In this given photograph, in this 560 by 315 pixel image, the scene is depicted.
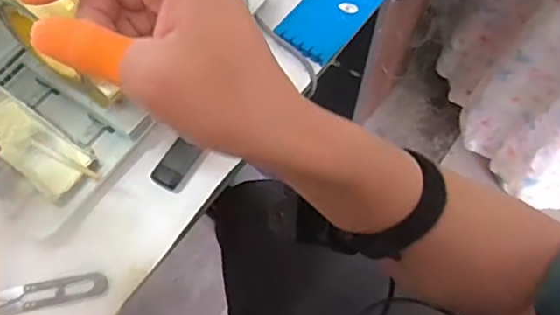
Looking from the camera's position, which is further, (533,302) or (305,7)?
(305,7)

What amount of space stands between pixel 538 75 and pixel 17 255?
83.9 centimetres

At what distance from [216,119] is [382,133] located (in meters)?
1.13

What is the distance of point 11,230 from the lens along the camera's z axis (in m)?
0.45

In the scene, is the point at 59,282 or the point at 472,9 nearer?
the point at 59,282

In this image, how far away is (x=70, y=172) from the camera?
45.0 cm

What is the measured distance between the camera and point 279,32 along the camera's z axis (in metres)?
0.55

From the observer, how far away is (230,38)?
0.751ft

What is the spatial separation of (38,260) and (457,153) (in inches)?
39.93

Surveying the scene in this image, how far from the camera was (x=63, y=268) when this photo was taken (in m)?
0.44

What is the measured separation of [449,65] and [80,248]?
959mm

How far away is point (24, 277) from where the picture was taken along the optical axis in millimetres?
439

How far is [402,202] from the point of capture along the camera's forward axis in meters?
0.31

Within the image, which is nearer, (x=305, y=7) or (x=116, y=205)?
(x=116, y=205)

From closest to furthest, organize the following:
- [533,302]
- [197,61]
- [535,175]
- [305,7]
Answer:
[197,61], [533,302], [305,7], [535,175]

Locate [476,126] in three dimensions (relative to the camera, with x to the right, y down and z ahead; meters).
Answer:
(0.387, -0.062, 1.074)

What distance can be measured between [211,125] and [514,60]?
81.8cm

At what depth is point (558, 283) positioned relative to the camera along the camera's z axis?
0.34 meters

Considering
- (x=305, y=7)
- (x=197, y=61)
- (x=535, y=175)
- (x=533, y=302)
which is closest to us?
(x=197, y=61)

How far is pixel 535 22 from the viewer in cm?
84.4

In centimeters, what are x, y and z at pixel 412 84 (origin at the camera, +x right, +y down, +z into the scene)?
(33.1, -18.4, 135.1)

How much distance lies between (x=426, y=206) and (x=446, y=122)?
1052 millimetres

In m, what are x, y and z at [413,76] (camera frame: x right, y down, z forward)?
(0.329, -0.201, 1.337)
